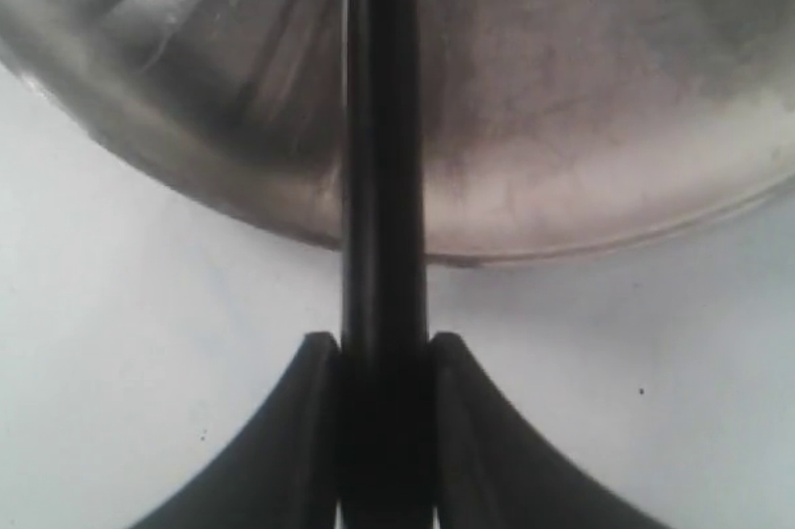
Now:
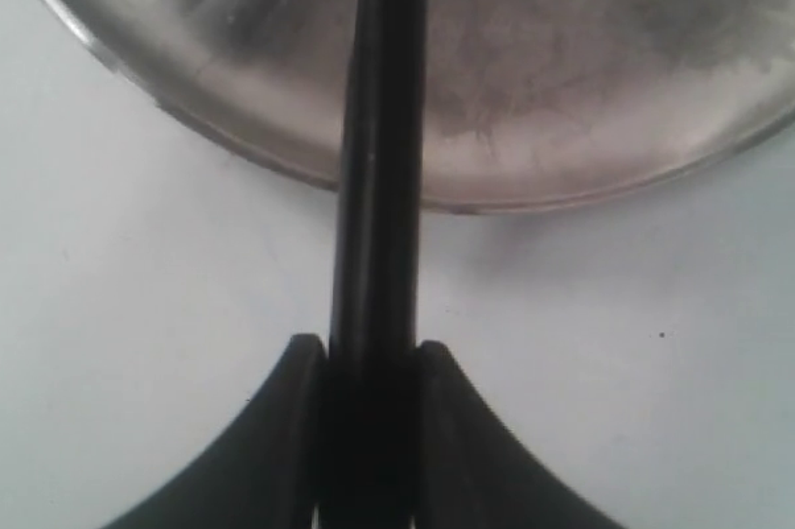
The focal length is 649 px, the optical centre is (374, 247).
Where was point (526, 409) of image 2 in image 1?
hidden
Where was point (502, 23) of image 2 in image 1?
[482, 30]
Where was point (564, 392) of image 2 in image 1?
hidden
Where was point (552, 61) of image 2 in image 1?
[539, 79]
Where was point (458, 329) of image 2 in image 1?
hidden
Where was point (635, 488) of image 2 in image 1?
out of view
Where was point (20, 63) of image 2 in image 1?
out of view
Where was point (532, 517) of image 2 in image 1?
on the gripper
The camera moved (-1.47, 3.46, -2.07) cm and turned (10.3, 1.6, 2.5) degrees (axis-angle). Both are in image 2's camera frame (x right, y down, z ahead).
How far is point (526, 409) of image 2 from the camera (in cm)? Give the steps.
Same point in image 1: hidden, so can't triangulate
Depth by eye ≈ 16.6 cm
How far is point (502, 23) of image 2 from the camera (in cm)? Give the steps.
Same point in image 1: (482, 30)
Lens distortion: small
With the camera's turn undone = (482, 30) rotated by (-10.3, -1.6, -2.5) degrees = (453, 150)
Parallax in y = 150 − 23 = 127 px
Pixels from centre = 150 − 247 = -97 px
Depth = (focal length × move down − pixels from centre × move ahead) ÷ parallax = (649 × 3.46 − (-97) × (-2.07)) ÷ 127 = (2245.54 − 200.79) ÷ 127 = 2044.75 ÷ 127 = 16.1 cm
